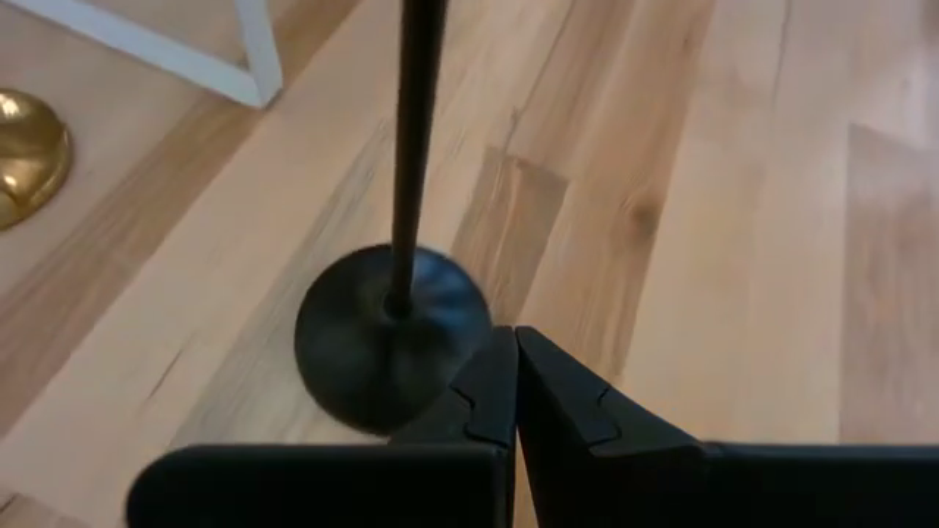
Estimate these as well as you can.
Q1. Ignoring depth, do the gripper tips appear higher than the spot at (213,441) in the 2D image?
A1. yes

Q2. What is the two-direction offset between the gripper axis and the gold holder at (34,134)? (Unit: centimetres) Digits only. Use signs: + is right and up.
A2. -16.7, 4.3

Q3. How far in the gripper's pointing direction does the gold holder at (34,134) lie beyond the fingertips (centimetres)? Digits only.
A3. 7.7

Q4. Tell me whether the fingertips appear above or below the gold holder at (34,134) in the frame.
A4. below

